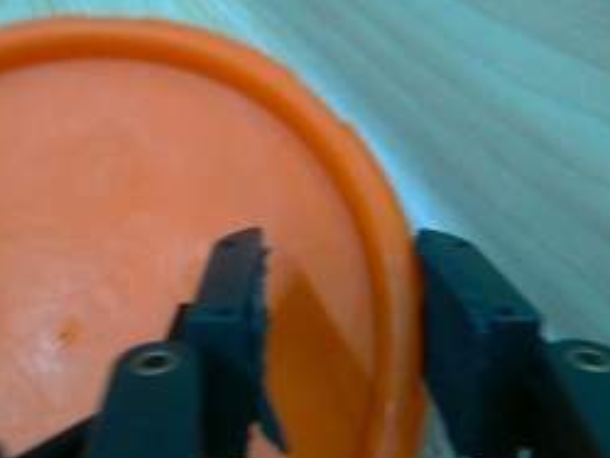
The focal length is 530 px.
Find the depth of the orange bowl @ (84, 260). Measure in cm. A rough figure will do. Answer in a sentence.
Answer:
Seen from the camera, the orange bowl @ (84, 260) lies at a depth of 11 cm.
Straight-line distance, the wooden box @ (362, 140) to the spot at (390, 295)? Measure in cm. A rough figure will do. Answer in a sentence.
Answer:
I don't see a wooden box.
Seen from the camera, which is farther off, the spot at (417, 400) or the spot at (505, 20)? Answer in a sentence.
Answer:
Of the spot at (417, 400) and the spot at (505, 20), the more remote from the camera is the spot at (505, 20).
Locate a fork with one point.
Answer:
I can't answer that: there isn't a fork in the photo.
